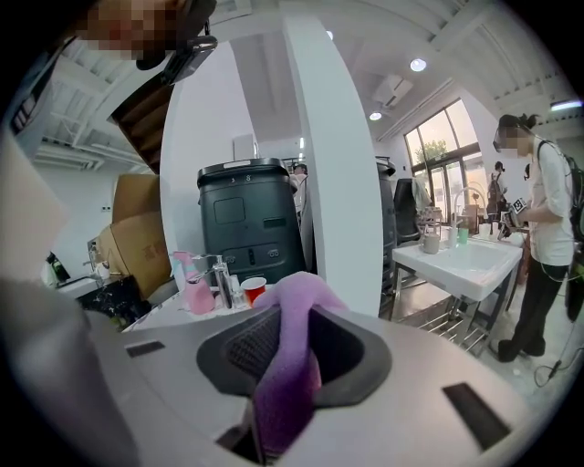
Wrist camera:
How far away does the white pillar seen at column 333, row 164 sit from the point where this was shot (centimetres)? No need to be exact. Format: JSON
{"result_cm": 38}
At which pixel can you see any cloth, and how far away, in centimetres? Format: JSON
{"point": [295, 310], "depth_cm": 10}
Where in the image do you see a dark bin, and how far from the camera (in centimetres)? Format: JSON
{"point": [252, 219], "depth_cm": 67}
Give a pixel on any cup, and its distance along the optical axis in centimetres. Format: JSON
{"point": [254, 288], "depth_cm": 36}
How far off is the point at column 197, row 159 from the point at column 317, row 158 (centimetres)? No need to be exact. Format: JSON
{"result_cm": 96}
